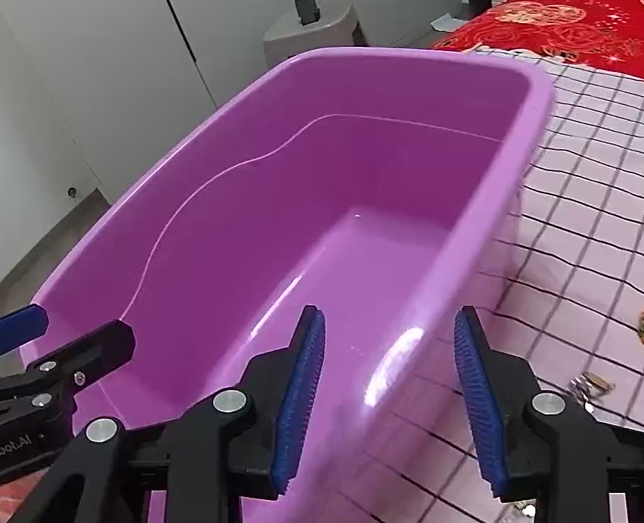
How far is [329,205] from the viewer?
0.461 m

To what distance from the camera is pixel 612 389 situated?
10.38 inches

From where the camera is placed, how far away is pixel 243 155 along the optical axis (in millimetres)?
369

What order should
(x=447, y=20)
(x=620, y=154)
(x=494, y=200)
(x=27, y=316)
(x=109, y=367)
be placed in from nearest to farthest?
(x=109, y=367)
(x=494, y=200)
(x=27, y=316)
(x=620, y=154)
(x=447, y=20)

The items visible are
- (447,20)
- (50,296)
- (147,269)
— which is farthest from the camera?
(447,20)

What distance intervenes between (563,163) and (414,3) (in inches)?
73.15

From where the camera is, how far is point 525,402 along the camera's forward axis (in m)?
0.082

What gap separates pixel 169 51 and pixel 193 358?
4.191ft

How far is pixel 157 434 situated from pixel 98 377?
0.084 metres

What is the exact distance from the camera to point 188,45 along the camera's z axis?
1321 millimetres

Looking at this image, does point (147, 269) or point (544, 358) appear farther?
point (147, 269)

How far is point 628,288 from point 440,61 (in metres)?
0.253

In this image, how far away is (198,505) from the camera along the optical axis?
6.5 centimetres

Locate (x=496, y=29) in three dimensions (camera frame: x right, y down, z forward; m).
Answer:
(0.332, -0.457, 0.705)

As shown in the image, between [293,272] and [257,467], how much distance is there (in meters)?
0.374

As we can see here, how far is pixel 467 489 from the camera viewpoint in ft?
0.867

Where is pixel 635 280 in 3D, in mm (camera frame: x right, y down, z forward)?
(273, 23, 307)

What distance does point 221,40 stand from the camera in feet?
4.537

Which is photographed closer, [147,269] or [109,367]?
[109,367]

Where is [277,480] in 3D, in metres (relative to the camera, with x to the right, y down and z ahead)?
(-0.010, 0.042, 0.076)

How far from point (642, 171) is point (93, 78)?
1.461m

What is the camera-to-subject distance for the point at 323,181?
44.3 cm

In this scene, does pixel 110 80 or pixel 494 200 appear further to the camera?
pixel 110 80
